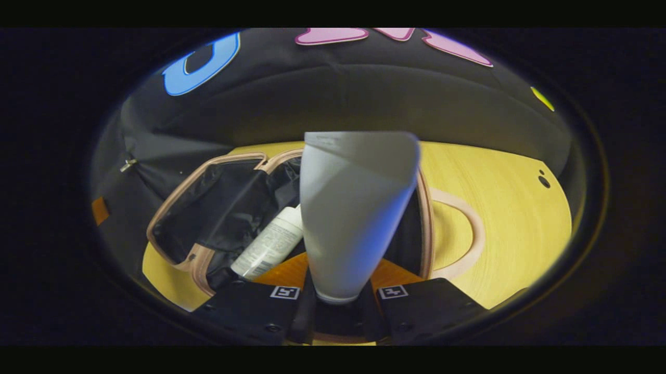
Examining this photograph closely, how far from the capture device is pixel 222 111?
30.8 cm

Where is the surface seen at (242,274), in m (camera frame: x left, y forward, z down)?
(0.098, 0.127, 0.092)

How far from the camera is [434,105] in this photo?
0.663ft

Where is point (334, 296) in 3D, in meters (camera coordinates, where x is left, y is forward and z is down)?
(-0.001, 0.083, 0.072)

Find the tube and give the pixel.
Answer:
[354, 208]

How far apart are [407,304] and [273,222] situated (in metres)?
0.16

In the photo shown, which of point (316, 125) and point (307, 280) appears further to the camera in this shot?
point (316, 125)

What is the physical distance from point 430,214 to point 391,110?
0.26 meters

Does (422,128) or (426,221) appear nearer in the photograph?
(426,221)

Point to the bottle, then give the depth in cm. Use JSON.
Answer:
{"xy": [268, 246], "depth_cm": 15.1}

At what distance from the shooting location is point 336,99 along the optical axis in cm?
26.1

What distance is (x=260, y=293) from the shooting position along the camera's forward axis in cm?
6.2

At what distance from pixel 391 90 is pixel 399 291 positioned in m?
0.33

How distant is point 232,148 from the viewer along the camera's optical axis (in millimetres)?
525

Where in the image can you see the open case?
(218, 208)

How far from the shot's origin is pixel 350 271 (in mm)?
69

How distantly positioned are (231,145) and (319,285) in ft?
2.16

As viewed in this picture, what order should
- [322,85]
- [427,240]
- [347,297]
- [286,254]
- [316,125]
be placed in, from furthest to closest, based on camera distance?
[316,125] → [322,85] → [286,254] → [427,240] → [347,297]

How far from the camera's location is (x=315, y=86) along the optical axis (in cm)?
23.1

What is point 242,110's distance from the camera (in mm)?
311
